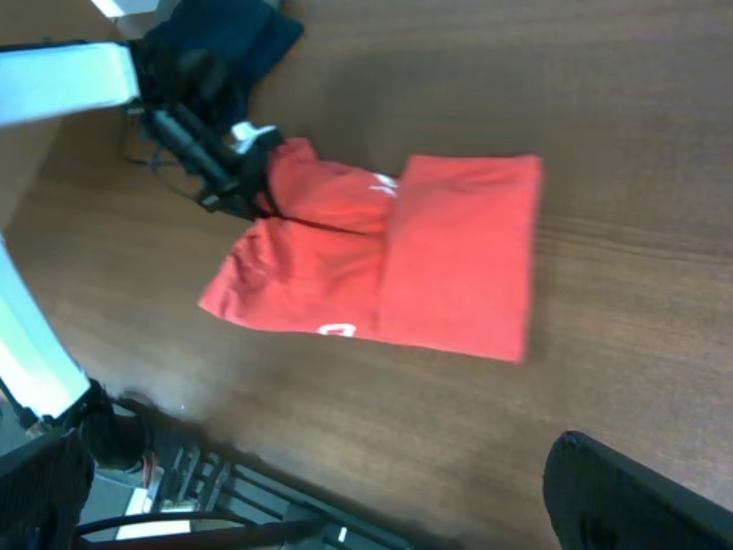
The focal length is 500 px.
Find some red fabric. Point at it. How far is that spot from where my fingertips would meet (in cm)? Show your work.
Where the fingertips would meet: pixel (313, 455), depth ≈ 9.5 cm
Red fabric: pixel (388, 262), depth ≈ 55.5 cm
Forward = object depth - fingertip depth = 55.5 - 9.5 = 46.0 cm
Right of the fingertips ≈ 8.3 cm
Down from the fingertips ≈ -4.8 cm
Distance = √(forward² + right² + down²) = √(46.0² + 8.3² + (-4.8)²) = 47.0 cm
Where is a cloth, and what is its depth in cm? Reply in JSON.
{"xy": [235, 28], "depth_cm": 82.1}
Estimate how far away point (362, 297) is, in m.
0.567
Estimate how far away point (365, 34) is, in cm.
75.6
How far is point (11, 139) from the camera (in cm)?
96.2
